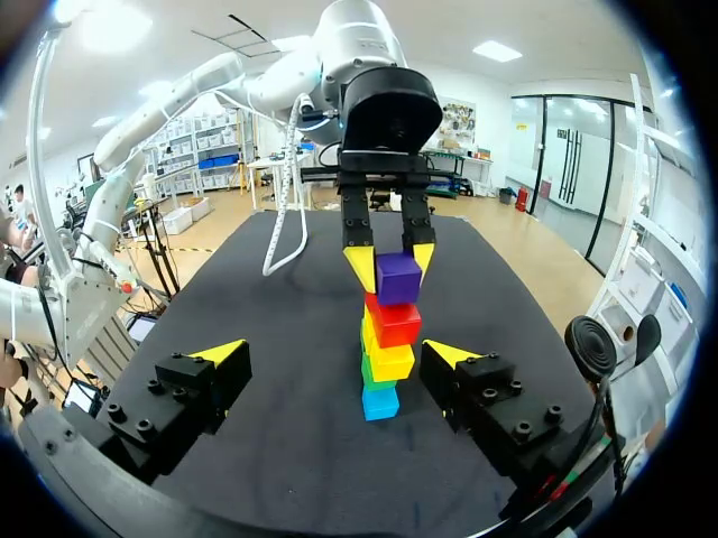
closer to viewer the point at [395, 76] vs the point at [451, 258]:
The point at [395, 76].
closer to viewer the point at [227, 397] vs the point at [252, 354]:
The point at [227, 397].
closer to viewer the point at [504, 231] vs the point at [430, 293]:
The point at [430, 293].
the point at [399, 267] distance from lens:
17 cm.
